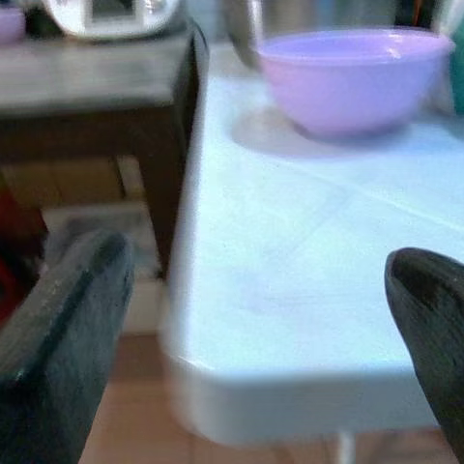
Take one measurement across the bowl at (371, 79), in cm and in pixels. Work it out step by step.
Real span ≈ 12.4 cm
Endpoints: (271, 90), (443, 72)
Apparent span = √((443 - 271)² + (90 - 72)²) = 173 px
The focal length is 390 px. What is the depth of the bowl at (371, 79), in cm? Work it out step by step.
Distance = focal length × real span / apparent span = 390 × 12.4 / 173 = 28.0 cm
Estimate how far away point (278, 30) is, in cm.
48.7
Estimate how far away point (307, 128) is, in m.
0.326
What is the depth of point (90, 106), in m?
0.489
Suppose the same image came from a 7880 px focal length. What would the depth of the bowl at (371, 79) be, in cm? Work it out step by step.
Distance = focal length × real span / apparent span = 7880 × 12.4 / 173 = 564.8 cm
